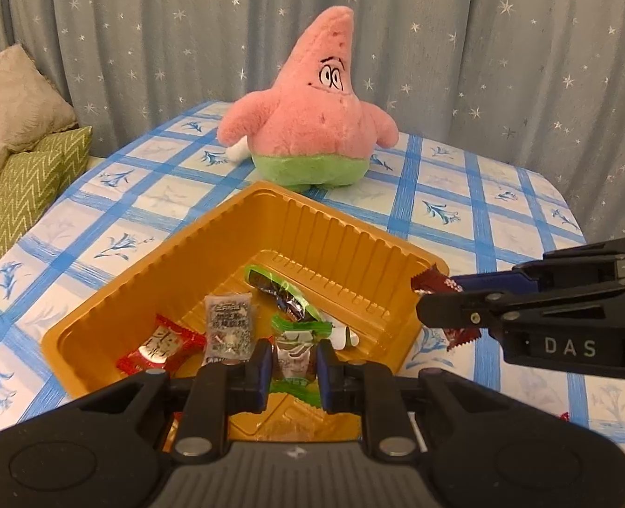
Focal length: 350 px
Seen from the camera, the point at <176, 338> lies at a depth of 257 mm.
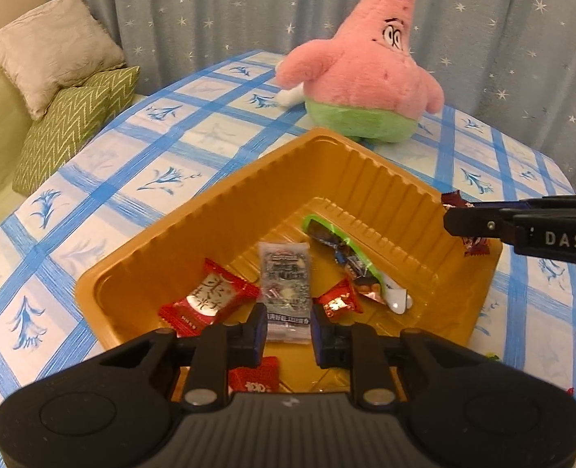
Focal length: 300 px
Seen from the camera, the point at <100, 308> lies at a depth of 159 mm.
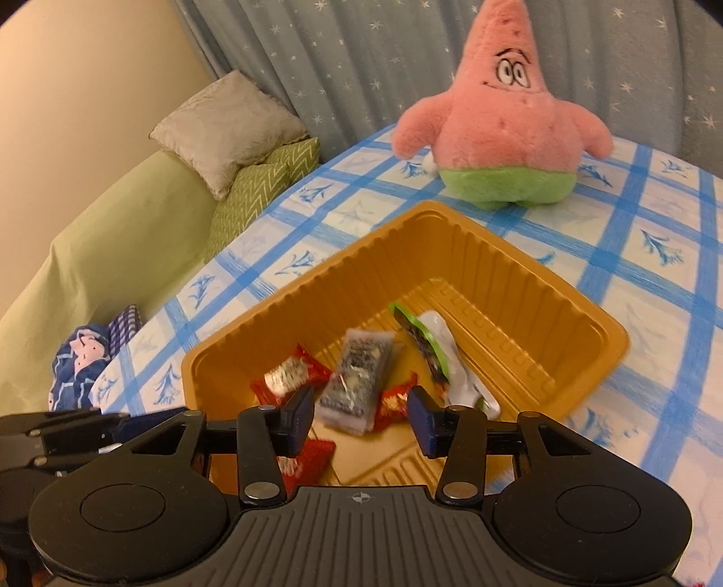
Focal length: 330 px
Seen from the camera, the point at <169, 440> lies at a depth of 75 mm.
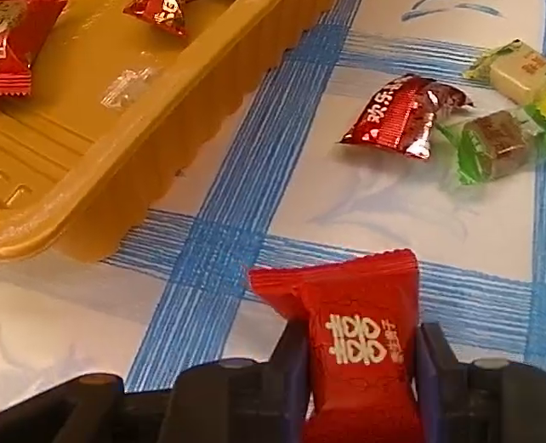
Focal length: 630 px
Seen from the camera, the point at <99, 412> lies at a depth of 88 mm.
